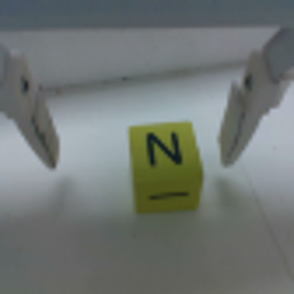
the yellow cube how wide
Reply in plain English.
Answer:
Close to 34 mm.
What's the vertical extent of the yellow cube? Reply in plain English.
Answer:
Its top is 33 mm up.
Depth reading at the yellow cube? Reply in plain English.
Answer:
Around 180 mm.
